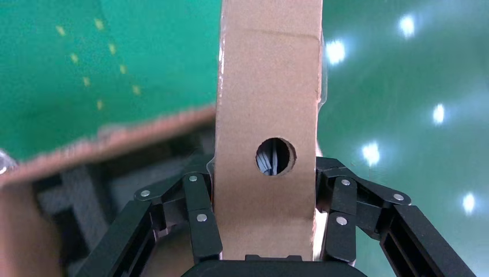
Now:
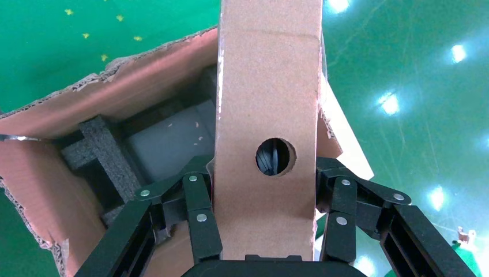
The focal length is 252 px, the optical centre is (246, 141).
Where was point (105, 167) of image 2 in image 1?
[79, 215]
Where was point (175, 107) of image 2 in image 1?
[161, 156]
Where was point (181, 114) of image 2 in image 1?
[166, 165]
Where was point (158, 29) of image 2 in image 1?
[157, 83]
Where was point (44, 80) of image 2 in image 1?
[35, 118]
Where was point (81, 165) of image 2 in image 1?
[54, 210]
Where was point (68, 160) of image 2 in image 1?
[43, 203]
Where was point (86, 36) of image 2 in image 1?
[86, 81]
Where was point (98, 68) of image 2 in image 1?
[92, 113]
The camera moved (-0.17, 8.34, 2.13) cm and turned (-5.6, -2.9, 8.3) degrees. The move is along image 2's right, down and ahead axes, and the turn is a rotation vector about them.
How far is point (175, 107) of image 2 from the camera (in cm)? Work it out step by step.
In image 1: (161, 156)
Lens distortion: small
With the camera's turn undone = (161, 156) rotated by (5.6, 2.9, -8.3) degrees = (176, 142)
Disparity in y = 142 - 107 = 35 px
Pixels from centre = 142 - 141 = 1 px
Depth = (focal length · move down - pixels from centre · move ahead) / disparity = (252 · 8.34 - 1 · 2.13) / 35 = (2101.68 - 2.13) / 35 = 2099.55 / 35 = 60.0 cm
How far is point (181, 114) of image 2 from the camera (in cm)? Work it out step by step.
In image 1: (166, 165)
Lens distortion: small
With the camera's turn undone = (166, 165) rotated by (5.6, 2.9, -8.3) degrees = (183, 150)
Disparity in y = 150 - 114 = 36 px
Pixels from centre = 150 - 141 = 9 px
Depth = (focal length · move down - pixels from centre · move ahead) / disparity = (252 · 8.34 - 9 · 2.13) / 36 = (2101.68 - 19.17) / 36 = 2082.51 / 36 = 57.8 cm
